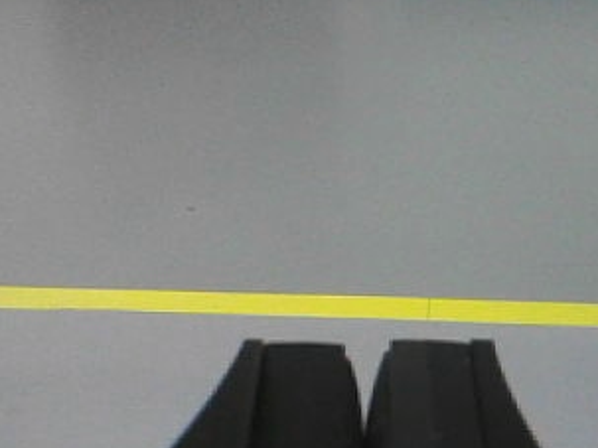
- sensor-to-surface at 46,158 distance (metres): 1.99
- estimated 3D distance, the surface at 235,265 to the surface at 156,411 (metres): 0.34
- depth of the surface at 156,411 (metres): 1.38
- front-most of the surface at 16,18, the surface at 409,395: surface at 409,395
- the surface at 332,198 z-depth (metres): 1.79
